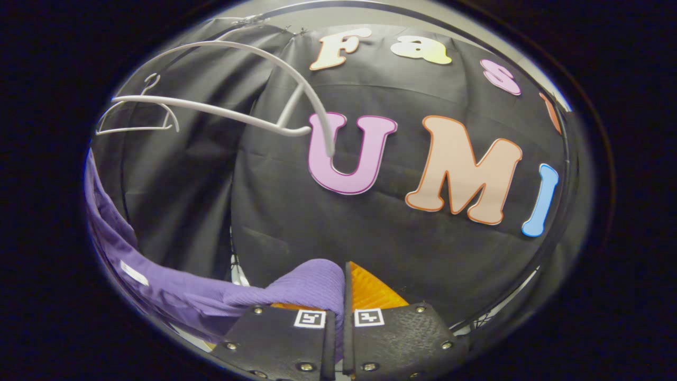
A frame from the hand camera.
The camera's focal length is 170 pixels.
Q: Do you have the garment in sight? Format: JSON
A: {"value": true}
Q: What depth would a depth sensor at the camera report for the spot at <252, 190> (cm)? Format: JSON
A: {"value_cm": 67.7}
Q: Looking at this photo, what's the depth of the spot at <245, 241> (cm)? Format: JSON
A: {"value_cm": 71.8}
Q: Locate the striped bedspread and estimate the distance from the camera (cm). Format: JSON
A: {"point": null, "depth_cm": null}
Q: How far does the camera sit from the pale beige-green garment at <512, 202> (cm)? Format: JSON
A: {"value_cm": null}
